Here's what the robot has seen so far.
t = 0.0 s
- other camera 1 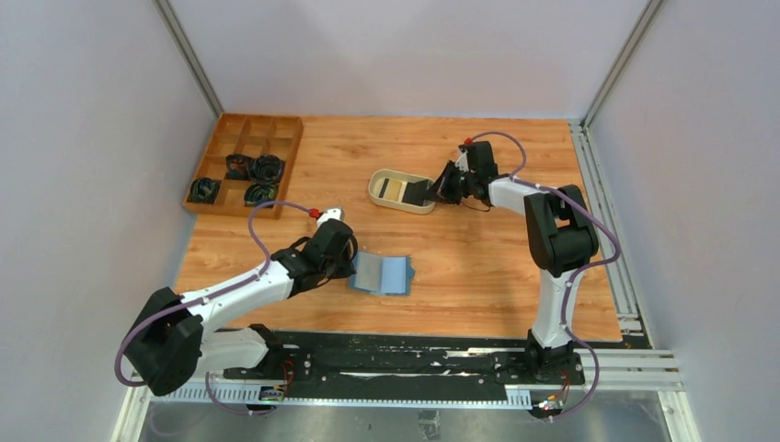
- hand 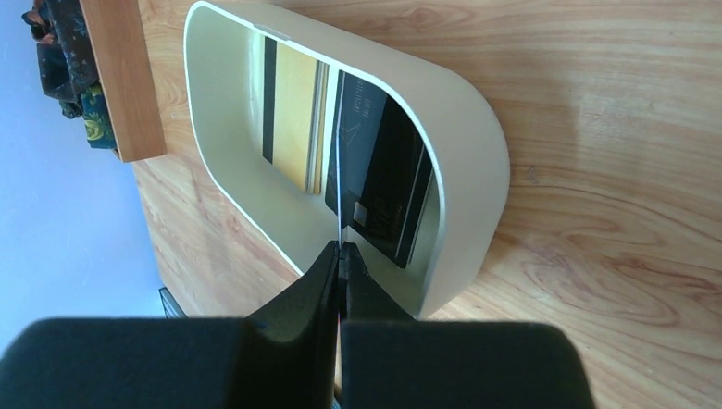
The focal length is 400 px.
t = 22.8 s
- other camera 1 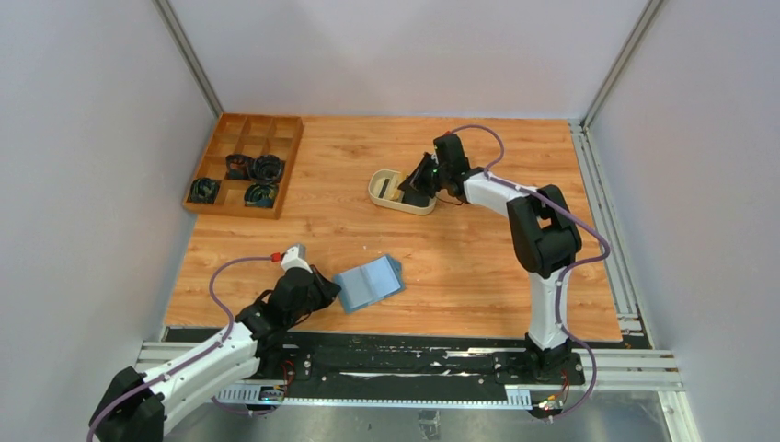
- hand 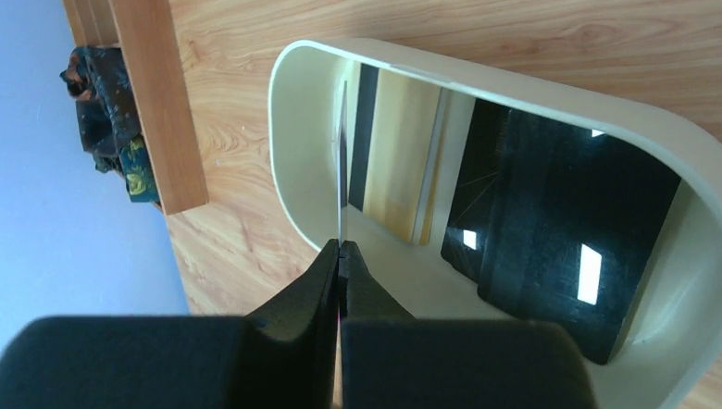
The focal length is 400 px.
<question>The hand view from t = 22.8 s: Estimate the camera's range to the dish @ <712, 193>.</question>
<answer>About 79 mm.</answer>
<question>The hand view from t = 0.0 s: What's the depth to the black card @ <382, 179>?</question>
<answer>About 175 mm.</answer>
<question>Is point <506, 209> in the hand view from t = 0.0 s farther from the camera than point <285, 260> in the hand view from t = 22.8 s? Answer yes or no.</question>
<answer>No.</answer>
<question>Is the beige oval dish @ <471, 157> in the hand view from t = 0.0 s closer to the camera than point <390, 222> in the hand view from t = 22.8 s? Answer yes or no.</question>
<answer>Yes.</answer>
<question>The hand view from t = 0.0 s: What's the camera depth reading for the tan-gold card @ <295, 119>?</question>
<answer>About 215 mm.</answer>
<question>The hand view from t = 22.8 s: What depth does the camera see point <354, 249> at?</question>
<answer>About 133 mm.</answer>
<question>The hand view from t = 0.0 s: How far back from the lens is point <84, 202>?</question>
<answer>About 660 mm.</answer>
